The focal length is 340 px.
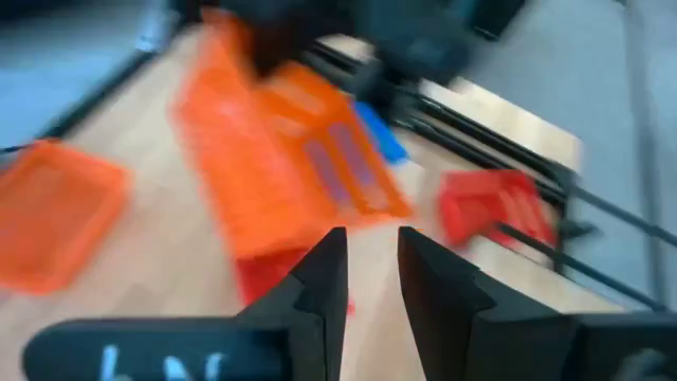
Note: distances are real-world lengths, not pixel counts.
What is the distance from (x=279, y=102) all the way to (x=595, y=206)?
84.04 inches

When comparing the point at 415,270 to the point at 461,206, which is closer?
the point at 415,270

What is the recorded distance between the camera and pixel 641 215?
184.0cm

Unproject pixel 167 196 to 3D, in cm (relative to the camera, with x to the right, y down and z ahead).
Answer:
(-22.7, 0.9, 45.3)

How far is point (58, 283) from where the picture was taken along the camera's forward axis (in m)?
0.346

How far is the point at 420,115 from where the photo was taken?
1.998 ft

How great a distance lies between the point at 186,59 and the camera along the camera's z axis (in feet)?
1.834

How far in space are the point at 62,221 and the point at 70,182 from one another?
52 mm

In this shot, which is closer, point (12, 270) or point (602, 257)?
point (12, 270)

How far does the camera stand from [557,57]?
2.292 meters

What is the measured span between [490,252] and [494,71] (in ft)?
6.736

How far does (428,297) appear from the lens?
78 millimetres

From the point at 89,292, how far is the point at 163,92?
0.303 meters

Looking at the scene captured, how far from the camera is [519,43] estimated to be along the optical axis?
2251 mm

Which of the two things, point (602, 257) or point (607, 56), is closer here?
point (602, 257)

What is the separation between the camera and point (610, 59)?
8.057ft

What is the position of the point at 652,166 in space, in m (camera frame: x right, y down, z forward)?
(1.948, -0.140, 2.056)
